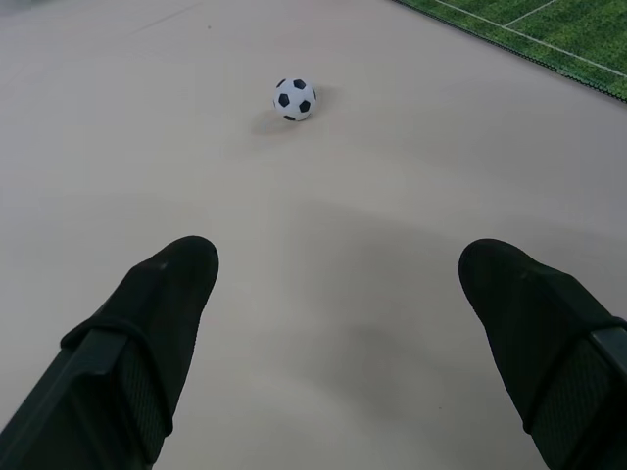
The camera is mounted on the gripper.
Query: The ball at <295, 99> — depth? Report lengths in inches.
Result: ~8.5in
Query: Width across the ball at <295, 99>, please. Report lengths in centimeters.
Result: ~2.4cm
